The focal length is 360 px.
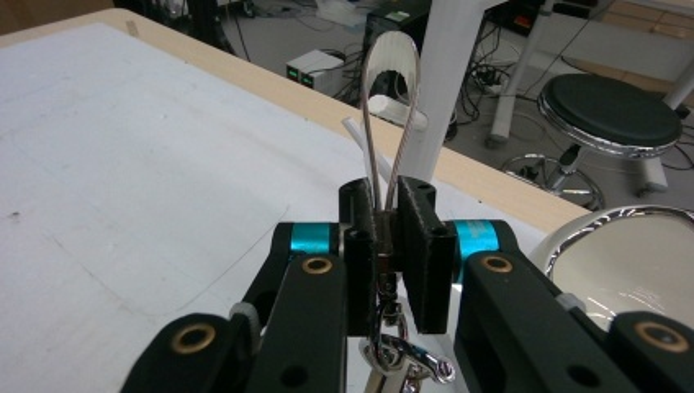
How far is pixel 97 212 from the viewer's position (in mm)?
284

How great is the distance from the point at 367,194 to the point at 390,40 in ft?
0.295

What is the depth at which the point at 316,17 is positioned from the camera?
2366 millimetres

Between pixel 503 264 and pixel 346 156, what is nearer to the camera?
pixel 503 264

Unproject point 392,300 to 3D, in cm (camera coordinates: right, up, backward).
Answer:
(1.2, -2.8, -9.6)

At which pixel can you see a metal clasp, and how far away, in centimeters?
(401, 352), 8.8 centimeters

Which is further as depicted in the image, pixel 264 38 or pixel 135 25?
pixel 264 38

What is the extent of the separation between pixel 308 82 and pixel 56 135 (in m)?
1.280

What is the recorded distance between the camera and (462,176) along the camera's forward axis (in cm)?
37.7

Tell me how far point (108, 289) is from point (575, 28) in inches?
74.58

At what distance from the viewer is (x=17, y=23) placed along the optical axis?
1362 millimetres

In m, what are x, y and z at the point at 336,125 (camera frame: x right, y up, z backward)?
(-0.012, 0.083, -0.417)

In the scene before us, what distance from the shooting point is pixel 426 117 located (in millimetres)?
162

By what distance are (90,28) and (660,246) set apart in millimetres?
683

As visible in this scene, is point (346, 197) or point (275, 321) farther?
point (346, 197)

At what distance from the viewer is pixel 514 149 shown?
149.3cm

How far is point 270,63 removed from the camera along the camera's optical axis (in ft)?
6.154

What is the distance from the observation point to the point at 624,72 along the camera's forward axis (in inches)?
60.07
